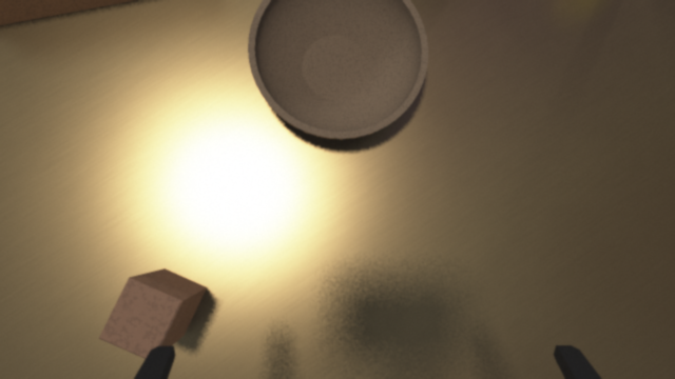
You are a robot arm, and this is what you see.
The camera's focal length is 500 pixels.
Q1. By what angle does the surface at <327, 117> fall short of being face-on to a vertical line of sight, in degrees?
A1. 39°

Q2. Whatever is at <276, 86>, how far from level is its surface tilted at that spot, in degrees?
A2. 48°

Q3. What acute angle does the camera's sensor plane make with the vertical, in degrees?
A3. 83°

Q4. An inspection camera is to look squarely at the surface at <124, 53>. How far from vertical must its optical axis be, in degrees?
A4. 0°

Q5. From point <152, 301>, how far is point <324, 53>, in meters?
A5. 0.19 meters

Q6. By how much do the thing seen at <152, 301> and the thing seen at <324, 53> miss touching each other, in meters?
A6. 0.11 meters

